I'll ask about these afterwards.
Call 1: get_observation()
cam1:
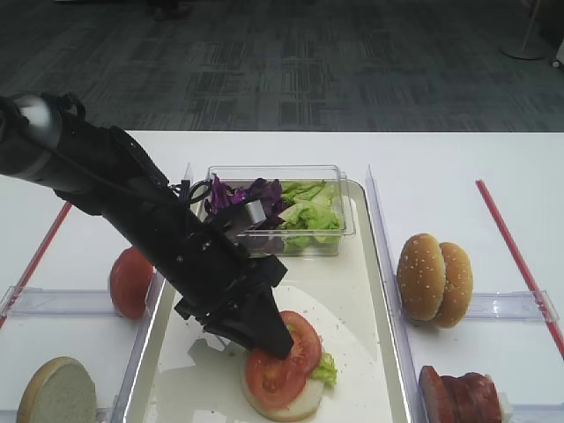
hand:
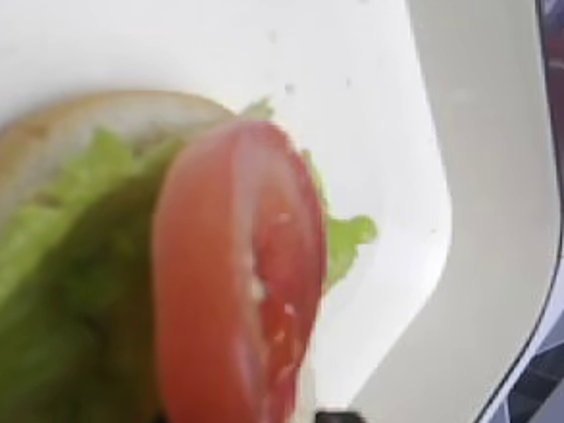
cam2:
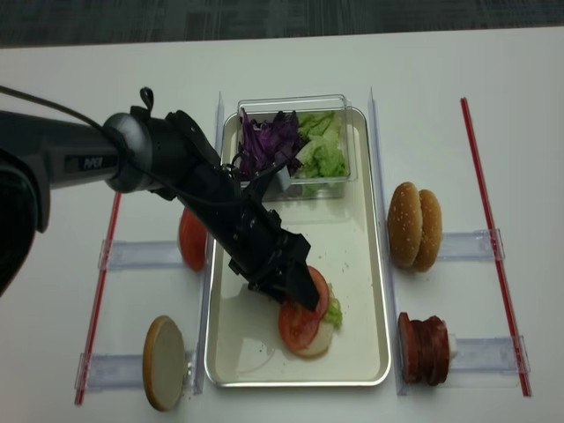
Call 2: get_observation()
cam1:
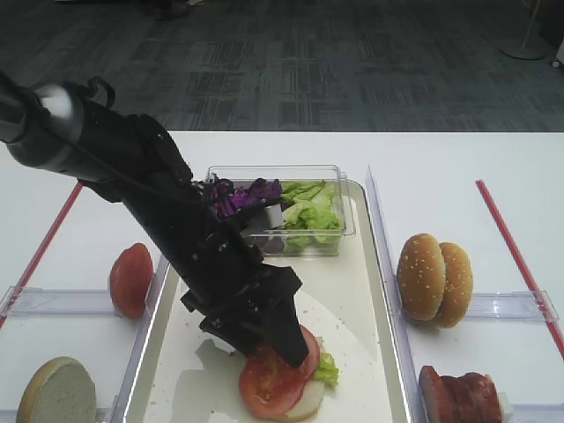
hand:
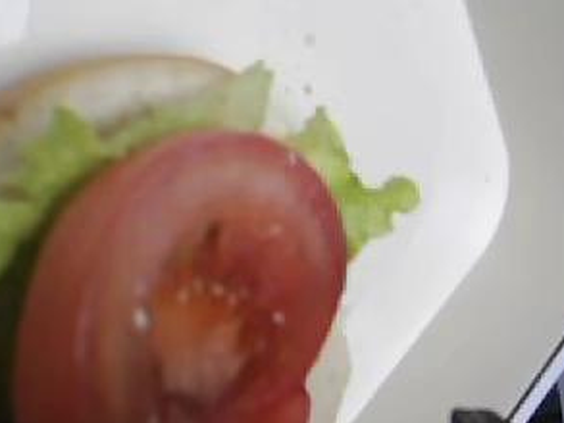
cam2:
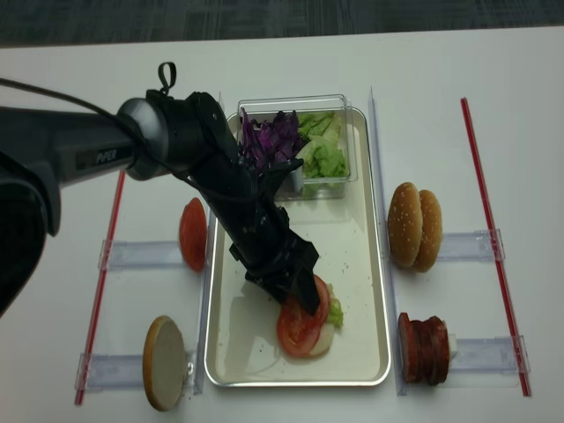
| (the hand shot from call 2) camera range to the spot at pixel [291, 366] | 0.125 m. |
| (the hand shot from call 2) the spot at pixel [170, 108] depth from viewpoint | 0.122 m. |
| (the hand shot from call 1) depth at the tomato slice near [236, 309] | 0.094 m. |
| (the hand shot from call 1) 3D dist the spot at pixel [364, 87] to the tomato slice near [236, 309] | 0.107 m. |
